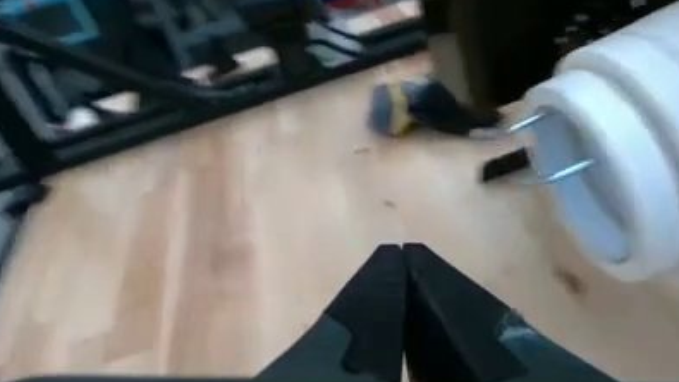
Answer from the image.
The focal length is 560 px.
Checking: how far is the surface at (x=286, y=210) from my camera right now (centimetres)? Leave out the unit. 55
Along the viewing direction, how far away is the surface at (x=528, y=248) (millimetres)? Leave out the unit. 430
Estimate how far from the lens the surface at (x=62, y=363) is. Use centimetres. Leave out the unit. 47
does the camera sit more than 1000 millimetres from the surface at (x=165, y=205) No.
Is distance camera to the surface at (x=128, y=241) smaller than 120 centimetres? Yes.
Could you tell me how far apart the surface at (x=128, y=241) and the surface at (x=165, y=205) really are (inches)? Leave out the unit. 2
